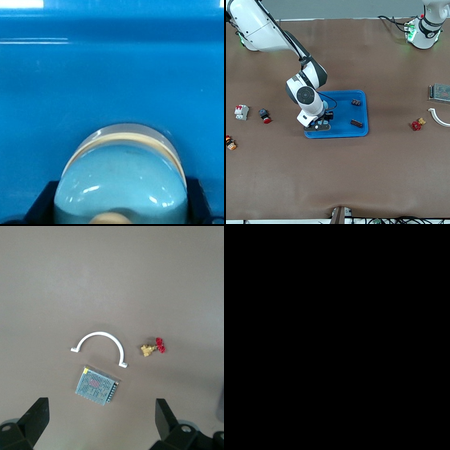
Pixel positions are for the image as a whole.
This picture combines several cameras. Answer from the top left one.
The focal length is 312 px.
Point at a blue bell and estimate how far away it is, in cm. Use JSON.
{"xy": [123, 195], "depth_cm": 11.7}
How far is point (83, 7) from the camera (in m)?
0.12
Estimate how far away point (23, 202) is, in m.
0.17
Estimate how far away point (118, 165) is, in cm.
12.2
